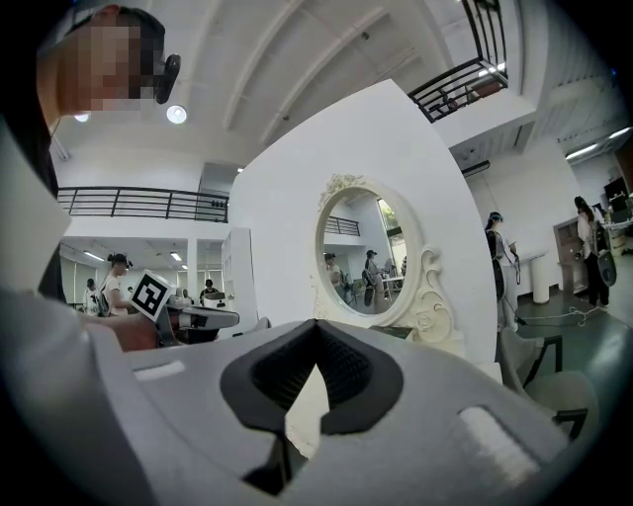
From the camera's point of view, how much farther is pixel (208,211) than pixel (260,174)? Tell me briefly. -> 1.57 m farther.
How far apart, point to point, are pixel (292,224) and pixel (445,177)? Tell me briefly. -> It's about 0.90 m.
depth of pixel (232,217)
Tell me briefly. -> Looks like 2.82 m.
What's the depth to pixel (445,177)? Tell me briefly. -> About 0.38 m.
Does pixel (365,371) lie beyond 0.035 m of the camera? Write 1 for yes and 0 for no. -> 1
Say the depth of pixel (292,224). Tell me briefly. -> Pixel (292,224) sits about 1.04 m away.
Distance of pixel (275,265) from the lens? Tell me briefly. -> It's roughly 1.25 m from the lens.
